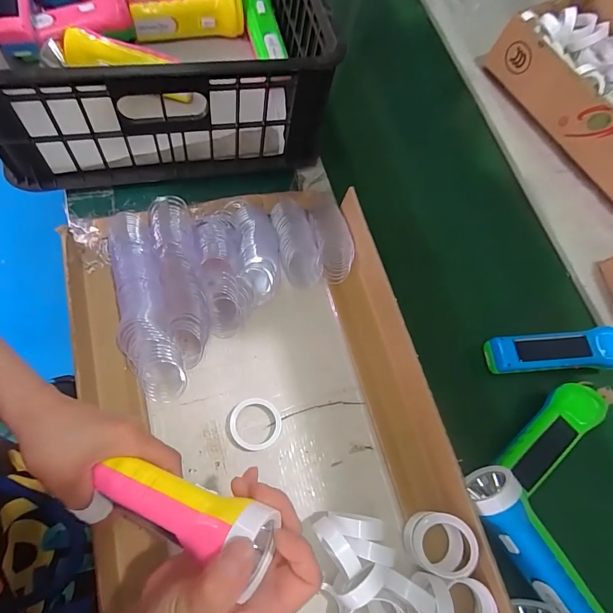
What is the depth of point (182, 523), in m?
0.208
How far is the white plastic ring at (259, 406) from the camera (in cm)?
37.3
